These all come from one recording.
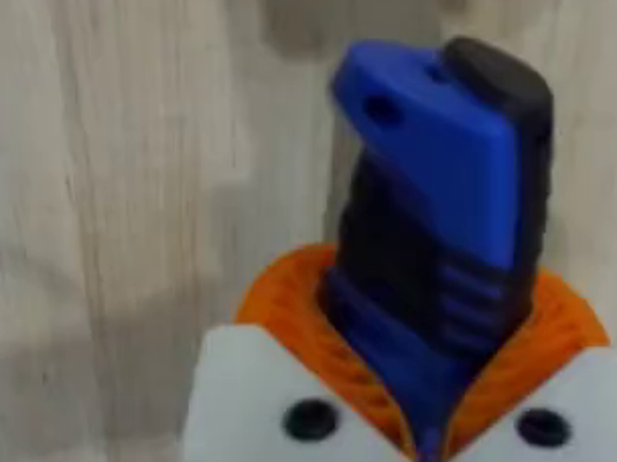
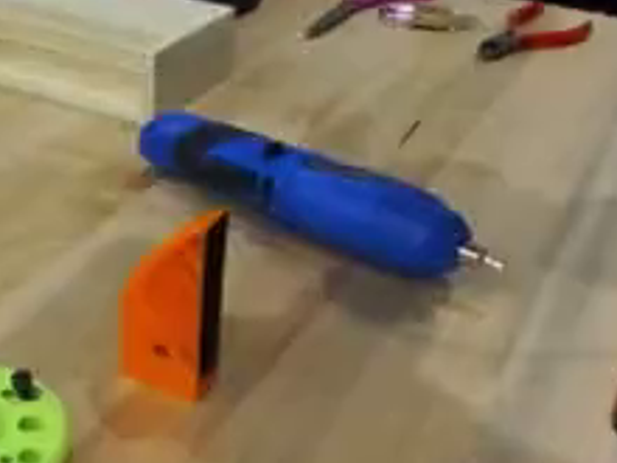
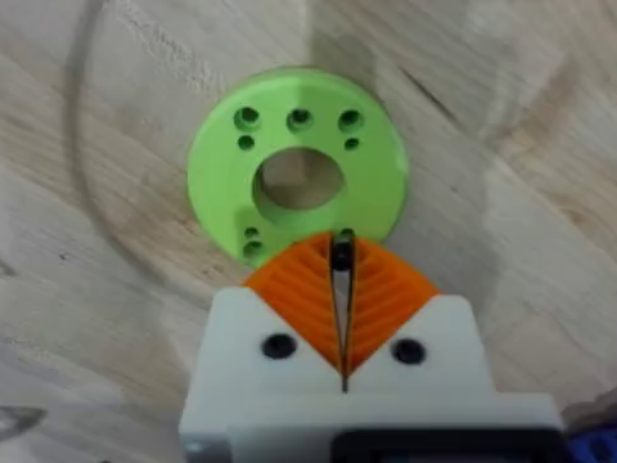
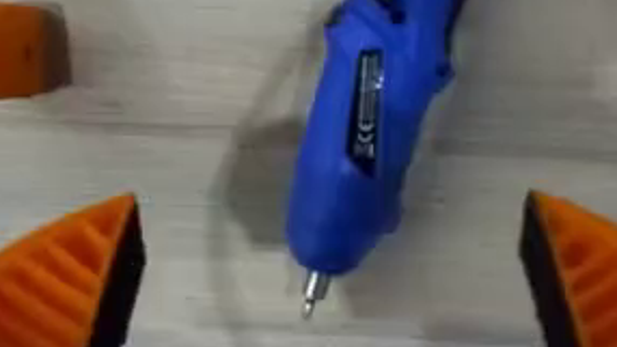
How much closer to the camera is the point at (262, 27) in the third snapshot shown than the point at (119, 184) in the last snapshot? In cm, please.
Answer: 19.2cm.
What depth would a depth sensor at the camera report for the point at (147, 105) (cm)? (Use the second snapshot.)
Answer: ~67.5cm.
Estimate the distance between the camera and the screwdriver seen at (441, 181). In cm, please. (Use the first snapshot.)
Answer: ~15.3cm.
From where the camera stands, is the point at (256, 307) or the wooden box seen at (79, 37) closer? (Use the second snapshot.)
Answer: The point at (256, 307).
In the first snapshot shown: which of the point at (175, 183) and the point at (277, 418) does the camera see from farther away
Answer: The point at (175, 183).
